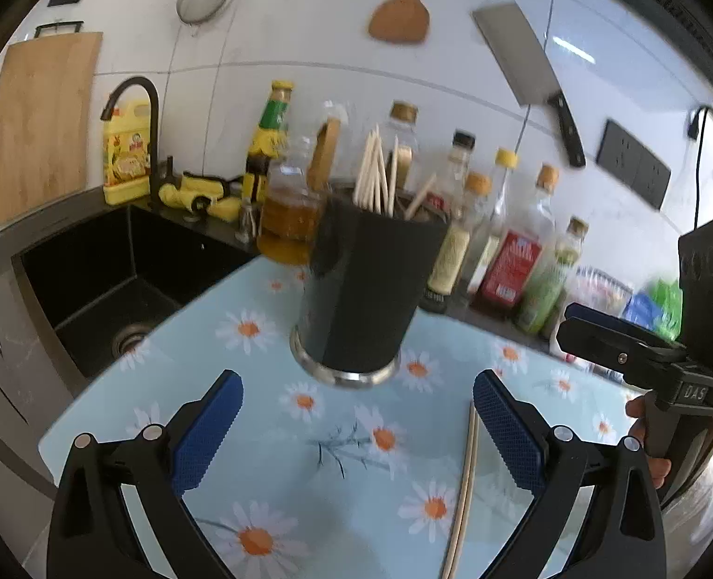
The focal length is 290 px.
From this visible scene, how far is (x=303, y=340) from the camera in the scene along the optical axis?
26.9 cm

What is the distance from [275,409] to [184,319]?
145mm

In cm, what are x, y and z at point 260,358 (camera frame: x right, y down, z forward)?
(-9.2, 6.6, 26.0)

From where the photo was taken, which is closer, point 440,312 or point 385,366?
point 385,366

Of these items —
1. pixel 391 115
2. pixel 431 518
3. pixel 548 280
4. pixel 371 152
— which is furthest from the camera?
pixel 548 280

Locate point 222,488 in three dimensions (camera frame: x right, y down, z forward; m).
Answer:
(-0.093, 0.137, 0.148)

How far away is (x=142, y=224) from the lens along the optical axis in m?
0.487

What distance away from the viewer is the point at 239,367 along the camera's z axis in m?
0.243

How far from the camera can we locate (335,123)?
1.053ft

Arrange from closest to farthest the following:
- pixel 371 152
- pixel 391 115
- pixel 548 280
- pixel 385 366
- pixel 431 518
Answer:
pixel 431 518 → pixel 371 152 → pixel 385 366 → pixel 391 115 → pixel 548 280

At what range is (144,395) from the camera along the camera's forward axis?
7.19 inches

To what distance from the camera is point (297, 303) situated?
34.7 cm

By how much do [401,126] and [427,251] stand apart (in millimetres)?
213

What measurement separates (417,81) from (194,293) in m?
0.549

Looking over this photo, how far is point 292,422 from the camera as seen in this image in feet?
0.698

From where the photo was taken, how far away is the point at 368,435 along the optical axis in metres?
0.219

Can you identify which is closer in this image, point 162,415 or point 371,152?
point 162,415

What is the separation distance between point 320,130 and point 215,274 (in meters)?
0.298

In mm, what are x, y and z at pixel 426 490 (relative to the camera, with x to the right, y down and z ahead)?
(55, 159, 182)

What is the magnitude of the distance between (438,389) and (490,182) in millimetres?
253

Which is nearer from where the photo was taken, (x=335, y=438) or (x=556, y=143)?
(x=335, y=438)

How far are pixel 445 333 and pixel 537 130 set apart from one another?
0.346m

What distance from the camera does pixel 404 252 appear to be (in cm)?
19.5
